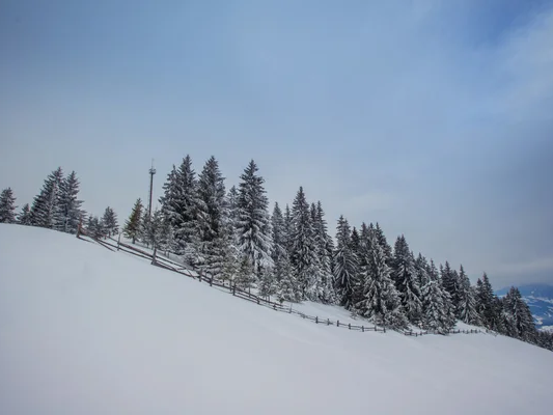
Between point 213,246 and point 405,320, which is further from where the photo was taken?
point 405,320

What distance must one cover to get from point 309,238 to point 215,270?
1895cm

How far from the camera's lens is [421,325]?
4704 cm

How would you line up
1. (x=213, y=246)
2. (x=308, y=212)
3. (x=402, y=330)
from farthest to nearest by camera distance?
(x=308, y=212) → (x=402, y=330) → (x=213, y=246)

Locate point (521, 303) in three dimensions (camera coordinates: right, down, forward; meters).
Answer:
(69.38, 27.26, 80.32)

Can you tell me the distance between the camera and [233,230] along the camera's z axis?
37.0 m

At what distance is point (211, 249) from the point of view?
30.2m

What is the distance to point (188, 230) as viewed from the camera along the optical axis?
112 feet

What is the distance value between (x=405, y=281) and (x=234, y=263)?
35.4 meters

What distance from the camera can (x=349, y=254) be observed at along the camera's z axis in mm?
49299

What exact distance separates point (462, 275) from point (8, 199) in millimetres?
99677

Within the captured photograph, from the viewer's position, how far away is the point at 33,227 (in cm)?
2239

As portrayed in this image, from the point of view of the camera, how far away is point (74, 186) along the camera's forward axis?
158 feet

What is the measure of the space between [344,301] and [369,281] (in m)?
9.13

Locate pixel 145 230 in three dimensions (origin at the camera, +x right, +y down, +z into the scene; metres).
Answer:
(-19.35, 3.47, 41.11)

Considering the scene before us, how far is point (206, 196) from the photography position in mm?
35663

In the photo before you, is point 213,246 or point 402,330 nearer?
point 213,246

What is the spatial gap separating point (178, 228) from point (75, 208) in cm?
2501

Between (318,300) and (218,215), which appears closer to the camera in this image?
(218,215)

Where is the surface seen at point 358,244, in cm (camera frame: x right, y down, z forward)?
(1626, 736, 5588)

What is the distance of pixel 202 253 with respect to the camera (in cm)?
3192

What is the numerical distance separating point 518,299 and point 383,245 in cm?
5588

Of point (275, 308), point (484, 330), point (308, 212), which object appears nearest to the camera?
point (275, 308)
